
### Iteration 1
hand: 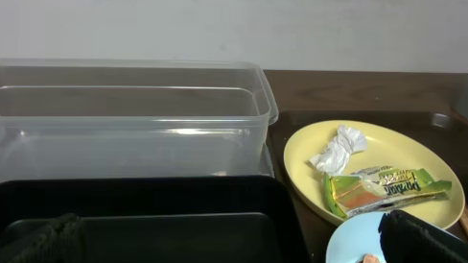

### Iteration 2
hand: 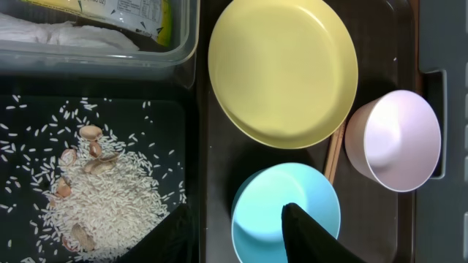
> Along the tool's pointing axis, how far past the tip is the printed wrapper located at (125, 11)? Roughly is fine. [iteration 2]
About 18 centimetres, forward only.
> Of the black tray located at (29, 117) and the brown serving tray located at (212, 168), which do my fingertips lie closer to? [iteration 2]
The brown serving tray is closer.
